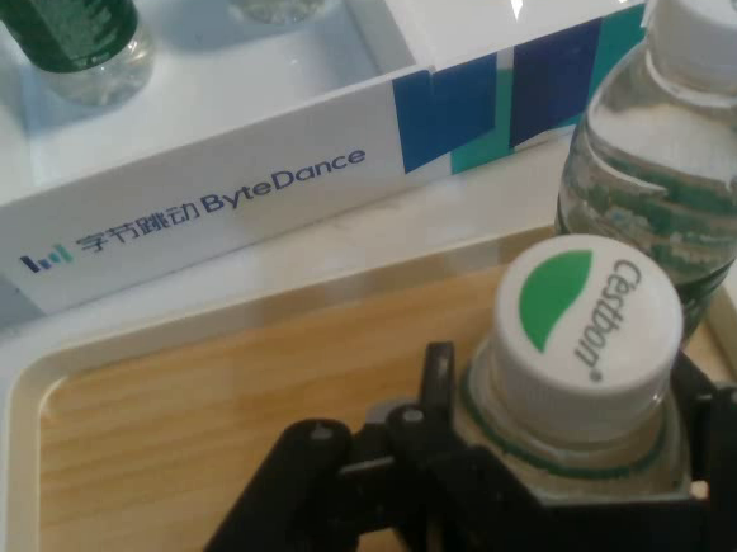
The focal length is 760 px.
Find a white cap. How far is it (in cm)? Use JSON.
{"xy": [587, 330], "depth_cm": 14.0}
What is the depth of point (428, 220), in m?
0.371
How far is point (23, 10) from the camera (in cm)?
35.4
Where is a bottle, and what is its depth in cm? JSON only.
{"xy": [675, 159], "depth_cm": 19.5}
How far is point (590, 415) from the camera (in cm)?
13.9
